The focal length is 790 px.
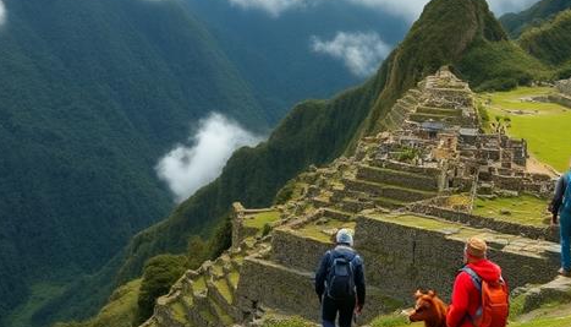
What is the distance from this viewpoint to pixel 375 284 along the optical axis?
24.1 metres

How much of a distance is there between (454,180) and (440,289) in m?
8.84

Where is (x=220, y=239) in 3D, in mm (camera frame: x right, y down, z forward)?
(-4192, 4940, 52324)

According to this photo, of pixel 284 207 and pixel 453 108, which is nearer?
pixel 284 207

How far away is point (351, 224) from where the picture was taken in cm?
2731

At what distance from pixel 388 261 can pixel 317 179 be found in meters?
30.2

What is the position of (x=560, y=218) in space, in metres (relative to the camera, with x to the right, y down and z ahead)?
(4.15, 0.83, 11.70)

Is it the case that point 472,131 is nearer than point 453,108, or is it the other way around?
point 472,131

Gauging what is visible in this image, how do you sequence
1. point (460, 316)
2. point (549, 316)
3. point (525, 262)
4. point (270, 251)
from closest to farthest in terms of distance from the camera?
1. point (460, 316)
2. point (549, 316)
3. point (525, 262)
4. point (270, 251)

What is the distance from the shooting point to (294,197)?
173 ft

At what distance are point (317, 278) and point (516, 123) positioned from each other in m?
51.2

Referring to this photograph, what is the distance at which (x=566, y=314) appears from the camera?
35.1 ft

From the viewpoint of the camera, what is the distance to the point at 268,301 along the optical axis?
27.5 meters

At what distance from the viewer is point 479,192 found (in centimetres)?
2875

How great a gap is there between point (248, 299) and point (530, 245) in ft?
37.9

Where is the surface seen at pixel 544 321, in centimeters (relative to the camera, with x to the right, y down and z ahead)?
(335, 204, 1011)

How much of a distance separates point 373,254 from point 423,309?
1665 centimetres

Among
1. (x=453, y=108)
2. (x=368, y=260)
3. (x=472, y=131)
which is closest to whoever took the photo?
(x=368, y=260)

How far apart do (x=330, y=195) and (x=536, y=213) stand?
10095mm

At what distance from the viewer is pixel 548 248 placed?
19.7m

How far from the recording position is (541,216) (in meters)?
24.8

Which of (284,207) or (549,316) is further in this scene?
(284,207)

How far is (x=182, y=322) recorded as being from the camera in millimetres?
30808
